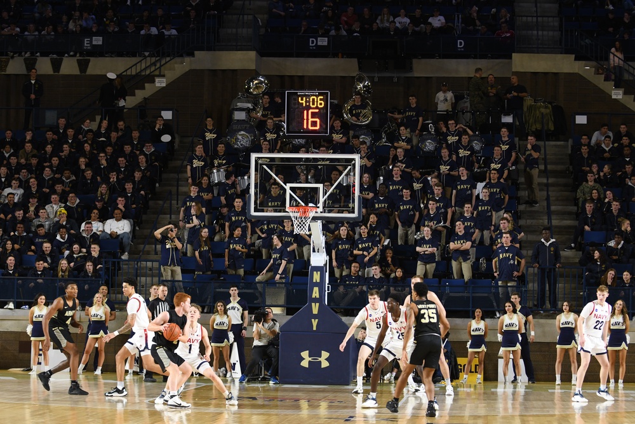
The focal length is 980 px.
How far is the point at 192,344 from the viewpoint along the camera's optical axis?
1553 cm

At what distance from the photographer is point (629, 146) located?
26578mm

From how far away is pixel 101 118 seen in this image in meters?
29.2

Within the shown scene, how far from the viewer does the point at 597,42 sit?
3023 centimetres

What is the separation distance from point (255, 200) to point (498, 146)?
8.00m

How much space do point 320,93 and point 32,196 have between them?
10.2m

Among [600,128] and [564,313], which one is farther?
[600,128]

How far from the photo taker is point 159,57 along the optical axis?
105 feet

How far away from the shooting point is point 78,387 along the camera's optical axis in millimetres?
17359

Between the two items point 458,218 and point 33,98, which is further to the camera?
point 33,98

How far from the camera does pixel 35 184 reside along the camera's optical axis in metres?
26.3

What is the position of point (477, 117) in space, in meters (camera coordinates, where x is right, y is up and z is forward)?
(4.66, 2.73, 28.39)

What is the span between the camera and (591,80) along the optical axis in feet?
100

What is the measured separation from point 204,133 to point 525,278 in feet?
34.6

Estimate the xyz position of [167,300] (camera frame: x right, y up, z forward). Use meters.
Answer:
(-3.38, -2.01, 22.06)

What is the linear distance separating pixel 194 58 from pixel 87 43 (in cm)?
366

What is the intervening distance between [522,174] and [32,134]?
14.3 m

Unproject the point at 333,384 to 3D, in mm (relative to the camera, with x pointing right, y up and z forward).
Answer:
(307, -3394, 19281)

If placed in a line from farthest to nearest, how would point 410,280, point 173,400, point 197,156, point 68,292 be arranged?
point 197,156, point 410,280, point 68,292, point 173,400

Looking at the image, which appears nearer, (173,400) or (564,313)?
(173,400)

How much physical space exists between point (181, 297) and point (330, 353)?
4583mm

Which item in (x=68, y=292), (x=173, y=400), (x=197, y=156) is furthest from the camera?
(x=197, y=156)

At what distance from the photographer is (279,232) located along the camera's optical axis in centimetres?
2375
